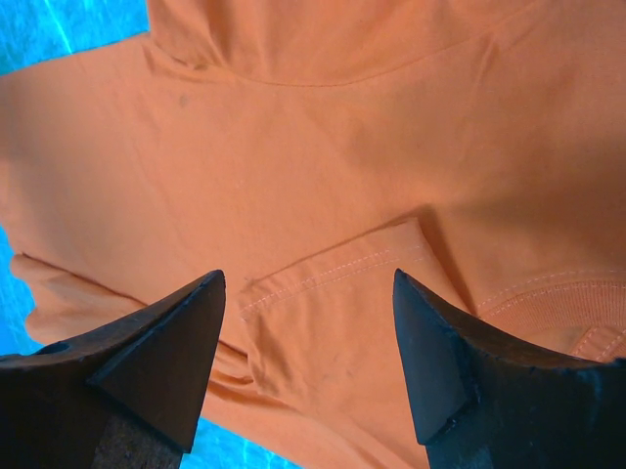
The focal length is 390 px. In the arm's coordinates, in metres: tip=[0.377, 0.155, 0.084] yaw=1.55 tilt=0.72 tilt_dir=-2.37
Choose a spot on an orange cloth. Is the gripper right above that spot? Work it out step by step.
Orange cloth: at (307, 149)
Spot straight below the gripper: (381, 224)
Error right in the picture ~ -0.045 m
Error up in the picture ~ 0.036 m
Picture right, in the arm's axes = (cos(yaw), sin(yaw)) = (cos(1.55), sin(1.55)) = (0.021, 1.000)
Picture up, in the arm's axes = (-sin(yaw), cos(yaw)) = (-1.000, 0.021)
Move = error right * picture right + error up * picture up = -0.045 * (0.021, 1.000) + 0.036 * (-1.000, 0.021) = (-0.037, -0.044) m
Target = tip + move = (0.377, 0.155) + (-0.037, -0.044) = (0.340, 0.111) m
Distance to move = sqrt((-0.037)**2 + (-0.044)**2) = 0.057 m
Lined up (within 0.02 m)? 0.057 >= 0.02, so no
